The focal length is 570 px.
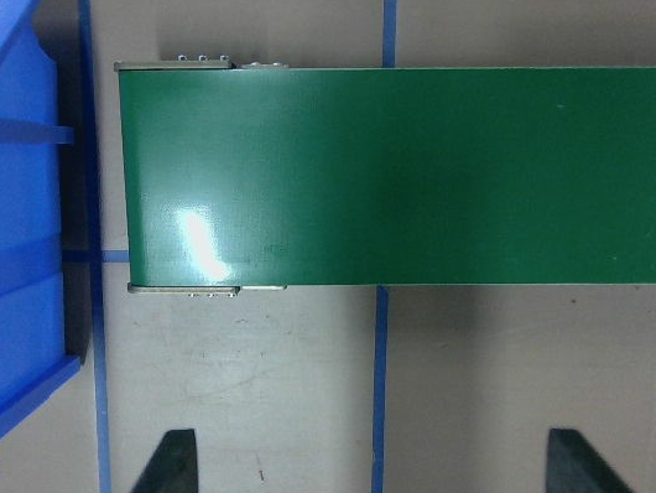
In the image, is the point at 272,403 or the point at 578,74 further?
the point at 272,403

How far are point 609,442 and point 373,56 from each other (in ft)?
1.269

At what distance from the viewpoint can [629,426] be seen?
1.635 ft

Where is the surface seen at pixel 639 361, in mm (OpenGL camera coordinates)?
(265, -98, -489)

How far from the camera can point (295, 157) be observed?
398 millimetres

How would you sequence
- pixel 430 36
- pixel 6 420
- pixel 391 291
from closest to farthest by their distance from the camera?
pixel 6 420 < pixel 430 36 < pixel 391 291

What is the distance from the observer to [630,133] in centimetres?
39.0

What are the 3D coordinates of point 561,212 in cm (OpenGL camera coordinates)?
(16.3, 2.4, -40.0)

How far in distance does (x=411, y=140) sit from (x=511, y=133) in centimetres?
6.9

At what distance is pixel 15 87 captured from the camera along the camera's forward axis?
1.264ft

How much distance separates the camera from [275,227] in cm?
40.5

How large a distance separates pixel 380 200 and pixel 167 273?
16.0cm

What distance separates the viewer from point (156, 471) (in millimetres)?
124

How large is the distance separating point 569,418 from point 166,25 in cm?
46.8

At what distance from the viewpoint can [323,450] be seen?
0.506 meters

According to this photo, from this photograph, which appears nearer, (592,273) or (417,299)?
(592,273)

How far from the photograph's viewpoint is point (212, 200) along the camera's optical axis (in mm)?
403

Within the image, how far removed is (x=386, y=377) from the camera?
0.494 meters

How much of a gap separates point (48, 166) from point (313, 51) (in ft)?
0.734

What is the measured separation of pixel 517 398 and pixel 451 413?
0.059 metres

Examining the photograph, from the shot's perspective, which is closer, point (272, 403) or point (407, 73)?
point (407, 73)

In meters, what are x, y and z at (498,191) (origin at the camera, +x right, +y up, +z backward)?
(0.119, 0.038, -0.399)

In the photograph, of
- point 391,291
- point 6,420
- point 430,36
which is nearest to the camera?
point 6,420
